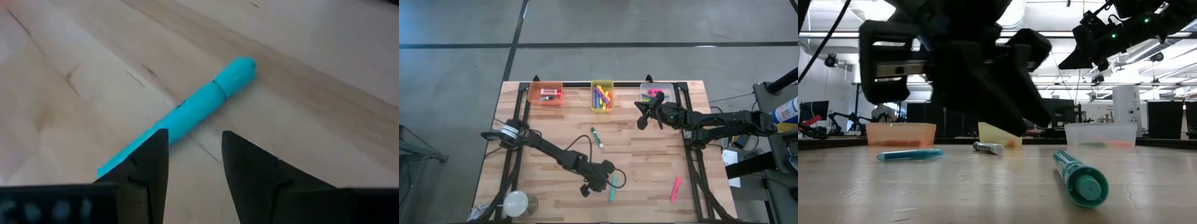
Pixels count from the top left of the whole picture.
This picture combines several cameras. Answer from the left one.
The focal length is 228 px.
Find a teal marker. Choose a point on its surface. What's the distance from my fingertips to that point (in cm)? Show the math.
Where the fingertips would meet: pixel (198, 139), depth ≈ 11.0 cm
Teal marker: pixel (191, 105), depth ≈ 14.2 cm
Forward = object depth - fingertip depth = 14.2 - 11.0 = 3.2 cm
Right of the fingertips ≈ -0.1 cm
Down from the fingertips ≈ -1.6 cm
Distance = √(forward² + right² + down²) = √(3.2² + (-0.1)² + (-1.6)²) = 3.6 cm
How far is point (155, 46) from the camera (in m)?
0.186
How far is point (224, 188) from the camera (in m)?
0.134
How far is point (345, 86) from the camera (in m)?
0.136
